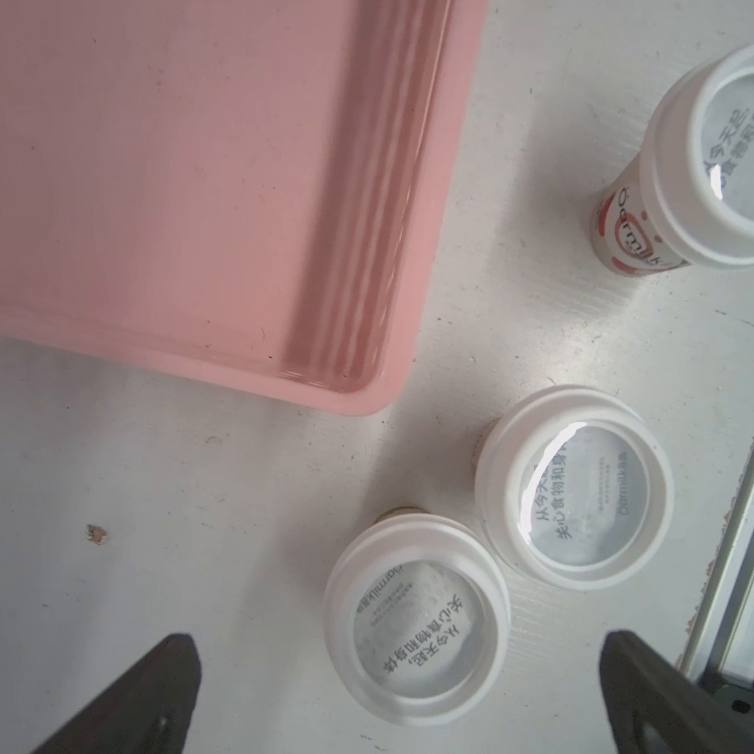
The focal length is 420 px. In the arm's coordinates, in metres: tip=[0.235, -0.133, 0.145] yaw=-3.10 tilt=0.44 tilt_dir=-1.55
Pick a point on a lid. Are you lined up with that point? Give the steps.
Lid: pixel (415, 587)
Spot straight below the gripper: (374, 537)
Gap right in the image ~ 0.015 m
Gap up in the image ~ -0.018 m
Image right, in the arm's axes = (cos(yaw), sin(yaw)) = (cos(-3.10), sin(-3.10)) = (-0.999, -0.042)
Image up, in the arm's axes = (-sin(yaw), cos(yaw)) = (0.042, -0.999)
Move = gap right * image right + gap up * image up = 0.015 * (-0.999, -0.042) + (-0.018) * (0.042, -0.999) = (-0.016, 0.017) m
Goal = tip + move = (0.235, -0.133) + (-0.016, 0.017) = (0.219, -0.116) m
Distance to move = sqrt((-0.016)**2 + 0.017**2) = 0.023 m
Lined up (within 0.02 m)? 0.023 >= 0.02, so no
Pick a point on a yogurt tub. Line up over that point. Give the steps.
Yogurt tub: pixel (738, 174)
Spot straight below the gripper: (374, 537)
Gap right in the image ~ 0.131 m
Gap up in the image ~ 0.124 m
Image right, in the arm's axes = (cos(yaw), sin(yaw)) = (cos(-3.10), sin(-3.10)) = (-0.999, -0.042)
Image up, in the arm's axes = (-sin(yaw), cos(yaw)) = (0.042, -0.999)
Move = gap right * image right + gap up * image up = 0.131 * (-0.999, -0.042) + 0.124 * (0.042, -0.999) = (-0.126, -0.129) m
Goal = tip + move = (0.235, -0.133) + (-0.126, -0.129) = (0.109, -0.262) m
Distance to move = sqrt((-0.126)**2 + (-0.129)**2) = 0.180 m
Lined up before the move (within 0.02 m)? 0.180 >= 0.02, so no
